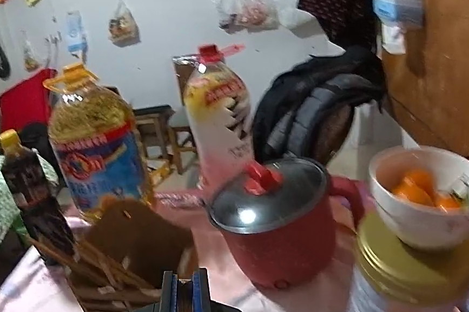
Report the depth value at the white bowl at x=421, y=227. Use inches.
about 8.1 inches
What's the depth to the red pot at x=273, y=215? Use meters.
about 0.386 meters
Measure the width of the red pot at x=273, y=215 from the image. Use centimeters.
about 16.7 centimeters
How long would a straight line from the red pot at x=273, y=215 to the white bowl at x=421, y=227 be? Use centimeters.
about 19.4 centimeters
